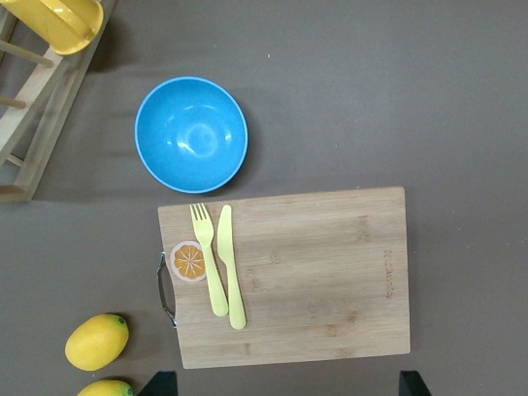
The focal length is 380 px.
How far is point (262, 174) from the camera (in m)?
0.504
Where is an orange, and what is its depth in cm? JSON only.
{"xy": [187, 257], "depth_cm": 50.9}
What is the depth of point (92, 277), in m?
0.531
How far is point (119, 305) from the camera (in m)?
0.538
